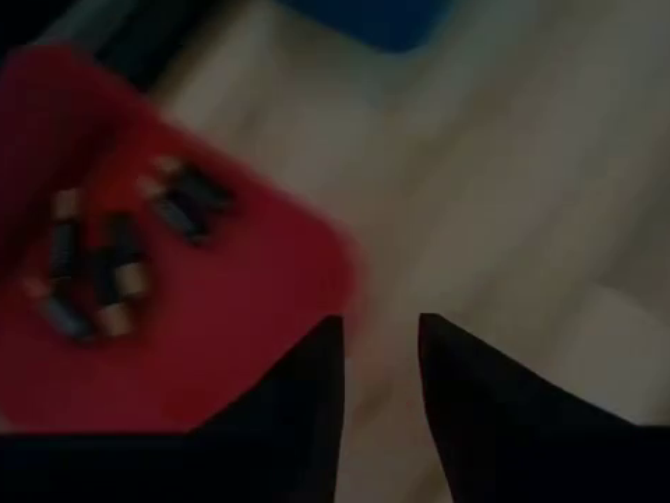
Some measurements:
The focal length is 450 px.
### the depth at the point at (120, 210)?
24.7 cm

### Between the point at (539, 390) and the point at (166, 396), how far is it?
19.5 cm

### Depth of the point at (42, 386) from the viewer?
22.8 cm

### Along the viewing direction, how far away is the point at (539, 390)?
6.7 cm

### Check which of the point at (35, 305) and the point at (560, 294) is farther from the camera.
The point at (35, 305)

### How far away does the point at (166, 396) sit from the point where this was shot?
21.9 cm

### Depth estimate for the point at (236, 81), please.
25.5 cm

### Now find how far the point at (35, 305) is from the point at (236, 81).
16.1 cm

